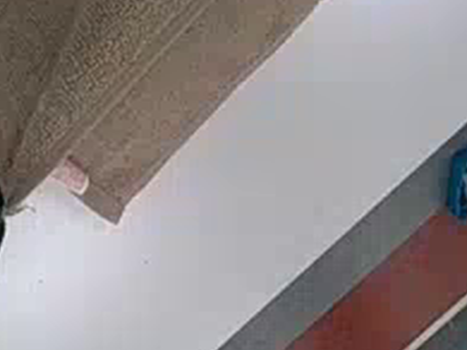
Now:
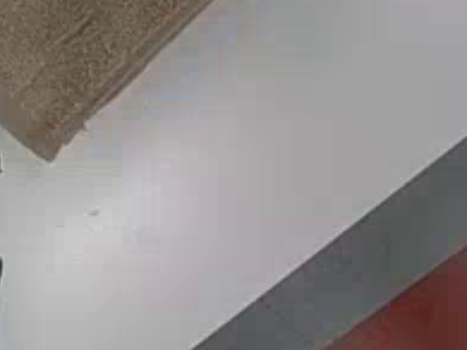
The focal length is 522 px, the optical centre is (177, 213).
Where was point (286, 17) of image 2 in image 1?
[279, 124]
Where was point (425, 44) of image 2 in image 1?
[365, 133]
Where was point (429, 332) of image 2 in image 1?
[356, 341]
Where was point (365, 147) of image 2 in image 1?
[327, 203]
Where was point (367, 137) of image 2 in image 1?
[329, 196]
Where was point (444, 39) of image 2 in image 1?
[377, 129]
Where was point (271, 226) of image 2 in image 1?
[264, 264]
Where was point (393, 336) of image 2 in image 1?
[326, 348]
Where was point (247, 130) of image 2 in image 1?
[252, 198]
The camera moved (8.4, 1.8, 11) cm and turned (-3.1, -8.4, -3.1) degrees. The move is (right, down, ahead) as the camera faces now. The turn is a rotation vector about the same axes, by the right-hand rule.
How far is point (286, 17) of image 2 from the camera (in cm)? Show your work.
In image 1: (279, 124)
Lens distortion: small
Without the rotation = (279, 124) rotated by (3.1, 8.4, 3.1) degrees = (369, 98)
Shift in x = 369 - 286 = 83 px
Pixels from centre = 369 - 177 = 192 px
Depth = (focal length * move right - pixels from centre * move ahead) / shift = (522 * 8.4 - 192 * 11) / 83 = (4384.8 - 2112) / 83 = 2272.8 / 83 = 27.4 cm
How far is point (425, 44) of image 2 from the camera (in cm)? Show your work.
In image 1: (365, 133)
Lens distortion: small
Without the rotation = (365, 133) rotated by (3.1, 8.4, 3.1) degrees = (465, 111)
Shift in y = 111 - 44 = 67 px
Pixels from centre = 111 - 213 = -102 px
Depth = (focal length * move down - pixels from centre * move ahead) / shift = (522 * 1.8 - (-102) * 11) / 67 = (939.6 - (-1122)) / 67 = 2061.6 / 67 = 30.8 cm
